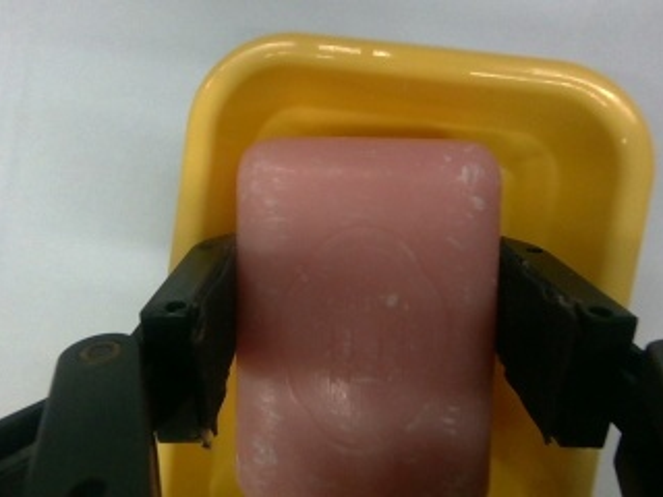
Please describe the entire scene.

A rounded pink bar that resembles soap, with a faint oval mark on its face, is positioned between two black gripper fingers. Beneath it is a glossy yellow tray with rounded corners. The tray rests on a plain, whitish surface.

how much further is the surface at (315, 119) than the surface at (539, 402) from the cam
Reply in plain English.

I'd say 3.5 centimeters.

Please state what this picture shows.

The picture shows a pink bar, apparently soap, held between two black gripper fingers above a yellow tray.

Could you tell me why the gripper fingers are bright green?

The gripper fingers are black, not bright green.

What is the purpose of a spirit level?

A spirit level is used to check whether a surface is horizontal or vertical.

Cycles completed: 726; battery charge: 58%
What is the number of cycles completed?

726 cycles

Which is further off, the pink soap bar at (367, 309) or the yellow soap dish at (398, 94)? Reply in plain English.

The yellow soap dish is further away.

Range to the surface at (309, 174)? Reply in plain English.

Close to 7.5 centimeters.

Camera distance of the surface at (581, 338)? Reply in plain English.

Maybe 6.6 centimeters.

